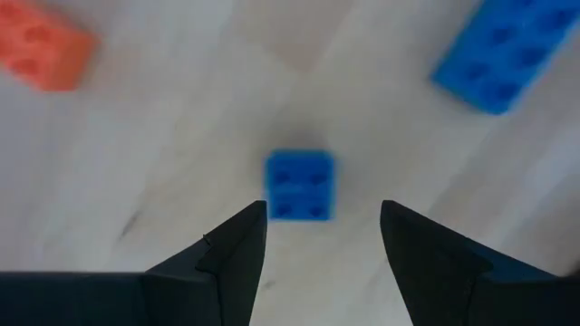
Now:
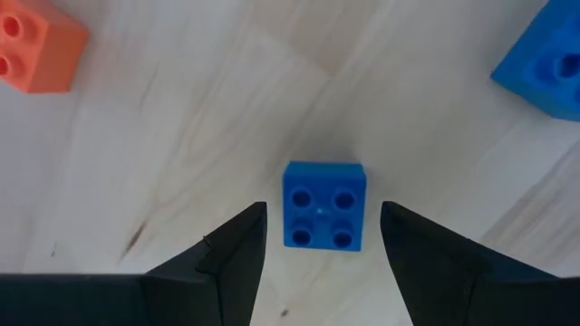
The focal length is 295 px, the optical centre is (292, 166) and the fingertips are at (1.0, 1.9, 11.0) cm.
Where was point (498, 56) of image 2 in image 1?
[433, 56]
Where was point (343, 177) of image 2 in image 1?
[316, 160]
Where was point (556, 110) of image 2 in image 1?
[482, 105]
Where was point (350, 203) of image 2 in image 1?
[322, 182]
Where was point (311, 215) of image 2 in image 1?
[289, 190]
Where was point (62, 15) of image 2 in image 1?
[75, 26]
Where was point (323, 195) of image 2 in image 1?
[300, 176]
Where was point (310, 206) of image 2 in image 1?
[288, 182]
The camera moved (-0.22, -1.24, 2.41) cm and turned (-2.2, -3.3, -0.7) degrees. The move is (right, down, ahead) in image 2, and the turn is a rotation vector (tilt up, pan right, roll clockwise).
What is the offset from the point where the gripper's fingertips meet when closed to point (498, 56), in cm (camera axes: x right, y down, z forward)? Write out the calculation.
Same point in image 1: (433, 56)
Lens distortion: small
With the camera's turn undone = (433, 56) rotated by (2.2, 3.3, 0.7) degrees = (458, 41)
Parallax in x = 458 − 498 = -40 px
Pixels from centre = 458 − 292 = 166 px
Depth = (focal length × move right − pixels from centre × move ahead) ÷ parallax = (295 × (-0.22) − 166 × 2.41) ÷ (-40) = (-64.9 − 400.06) ÷ (-40) = -464.96 ÷ (-40) = 11.6 cm
Right of the camera = (x − centre x) × depth ÷ focal length = (498 − 292) × 11.6 ÷ 295 = 8.1 cm
Down from the camera = (y − centre y) × depth ÷ focal length = (56 − 166) × 11.6 ÷ 295 = -4.3 cm
From the fingertips = (right, down, depth) − fingertips = (8.1, -4.3, 11.6) − (1.0, 1.9, 11.0) = (7.1, -6.2, 0.6) cm
Between the fingers? no
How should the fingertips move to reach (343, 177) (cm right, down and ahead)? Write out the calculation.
Same point in image 1: (316, 160)
Lens distortion: small
With the camera's turn undone = (316, 160) rotated by (2.2, 3.3, 0.7) degrees = (333, 149)
Parallax in y = 149 − 177 = -28 px
Pixels from centre = 149 − 166 = -17 px
Depth = (focal length × move down − pixels from centre × move ahead) ÷ parallax = (295 × (-1.24) − (-17) × 2.41) ÷ (-28) = (-365.8 − (-40.97)) ÷ (-28) = -324.83 ÷ (-28) = 11.6 cm
Right of the camera = (x − centre x) × depth ÷ focal length = (343 − 292) × 11.6 ÷ 295 = 2.0 cm
Down from the camera = (y − centre y) × depth ÷ focal length = (177 − 166) × 11.6 ÷ 295 = 0.4 cm
From the fingertips = (right, down, depth) − fingertips = (2.0, 0.4, 11.6) − (1.0, 1.9, 11.0) = (1.0, -1.5, 0.6) cm
Between the fingers? maybe
